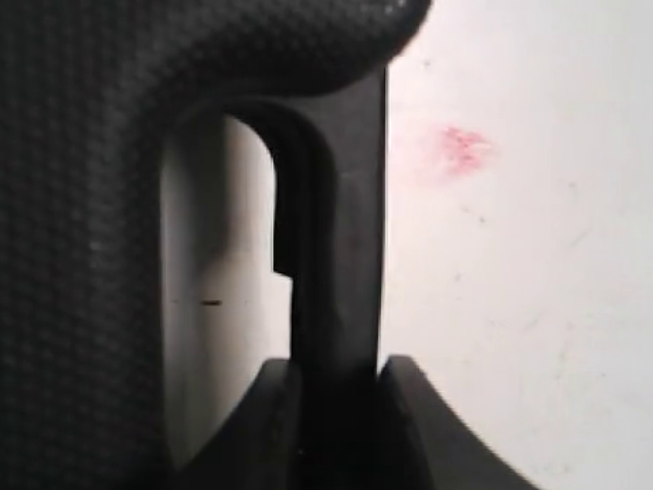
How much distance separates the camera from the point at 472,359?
0.571 feet

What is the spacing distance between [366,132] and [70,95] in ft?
0.15

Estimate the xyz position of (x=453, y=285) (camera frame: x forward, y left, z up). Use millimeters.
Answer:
(168, -31, -10)

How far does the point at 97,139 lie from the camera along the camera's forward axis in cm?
7.7

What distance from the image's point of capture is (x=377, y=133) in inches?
4.26

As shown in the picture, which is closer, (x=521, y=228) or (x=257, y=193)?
(x=257, y=193)

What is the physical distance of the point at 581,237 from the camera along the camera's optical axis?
18.4 centimetres

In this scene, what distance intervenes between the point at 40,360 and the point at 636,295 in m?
0.17

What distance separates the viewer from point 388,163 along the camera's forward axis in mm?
156

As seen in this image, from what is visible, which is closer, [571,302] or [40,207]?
[40,207]

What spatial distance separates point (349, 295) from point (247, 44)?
4.5cm

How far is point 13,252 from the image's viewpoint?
7.6cm

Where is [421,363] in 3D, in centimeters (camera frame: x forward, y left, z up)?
(16.7, -2.3, -2.8)

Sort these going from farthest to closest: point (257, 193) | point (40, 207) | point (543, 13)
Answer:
1. point (543, 13)
2. point (257, 193)
3. point (40, 207)

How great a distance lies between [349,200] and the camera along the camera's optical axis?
0.11m

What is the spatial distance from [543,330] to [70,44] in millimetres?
144

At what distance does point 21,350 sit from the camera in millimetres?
78

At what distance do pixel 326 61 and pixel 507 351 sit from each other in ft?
0.38

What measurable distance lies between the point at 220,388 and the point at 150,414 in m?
0.06

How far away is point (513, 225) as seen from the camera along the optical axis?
0.570 feet

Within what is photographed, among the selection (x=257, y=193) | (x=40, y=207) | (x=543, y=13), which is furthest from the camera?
(x=543, y=13)

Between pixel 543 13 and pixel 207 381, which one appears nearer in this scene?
pixel 207 381

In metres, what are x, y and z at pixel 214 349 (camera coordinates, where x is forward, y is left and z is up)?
(0.143, 0.023, -0.021)
